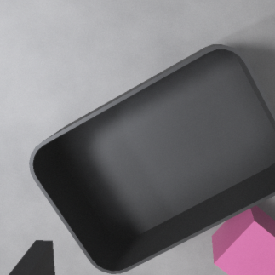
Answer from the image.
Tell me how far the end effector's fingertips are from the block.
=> 154 mm
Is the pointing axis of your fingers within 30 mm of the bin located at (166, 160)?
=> yes
